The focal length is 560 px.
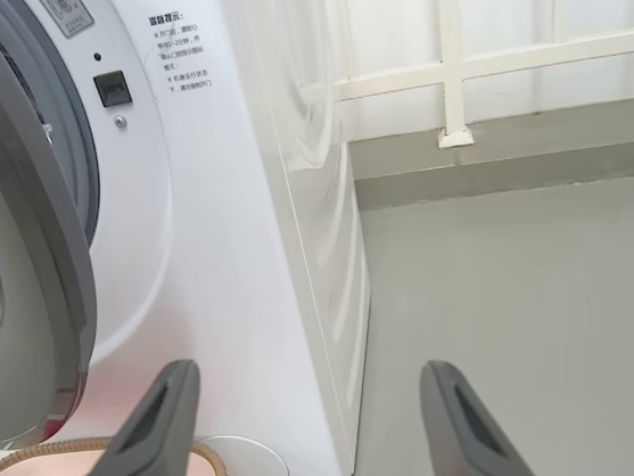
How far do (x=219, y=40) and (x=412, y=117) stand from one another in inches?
43.08

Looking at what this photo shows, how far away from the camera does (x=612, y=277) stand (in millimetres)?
907

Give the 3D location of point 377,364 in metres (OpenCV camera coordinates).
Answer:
(0.089, 0.188, 0.817)

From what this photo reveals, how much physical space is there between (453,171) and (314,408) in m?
0.851

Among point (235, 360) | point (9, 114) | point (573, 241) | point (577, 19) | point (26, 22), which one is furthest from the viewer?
point (577, 19)

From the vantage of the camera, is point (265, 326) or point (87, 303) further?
point (265, 326)

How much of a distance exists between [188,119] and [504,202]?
961 mm

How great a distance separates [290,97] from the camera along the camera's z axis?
1.695ft

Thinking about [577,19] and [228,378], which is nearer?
[228,378]

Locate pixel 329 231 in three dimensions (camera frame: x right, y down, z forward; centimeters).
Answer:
(1.3, -0.5, 63.2)

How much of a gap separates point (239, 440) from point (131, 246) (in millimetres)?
225

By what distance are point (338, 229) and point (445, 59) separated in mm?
743

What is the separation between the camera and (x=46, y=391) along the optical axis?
0.368 m

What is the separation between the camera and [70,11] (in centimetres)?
39.5

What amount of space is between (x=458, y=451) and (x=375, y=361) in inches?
30.01

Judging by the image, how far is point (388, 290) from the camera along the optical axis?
997 mm

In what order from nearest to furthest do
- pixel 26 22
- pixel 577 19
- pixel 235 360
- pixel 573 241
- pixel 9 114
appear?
pixel 9 114
pixel 26 22
pixel 235 360
pixel 573 241
pixel 577 19

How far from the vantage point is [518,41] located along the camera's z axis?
1319 millimetres

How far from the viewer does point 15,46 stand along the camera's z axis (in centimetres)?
40.7

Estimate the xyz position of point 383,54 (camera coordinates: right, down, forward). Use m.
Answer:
(0.146, -0.408, 1.358)

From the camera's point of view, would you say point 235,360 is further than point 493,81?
No

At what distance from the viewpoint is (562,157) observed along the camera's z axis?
1209mm

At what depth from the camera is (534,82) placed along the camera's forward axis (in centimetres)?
138.3
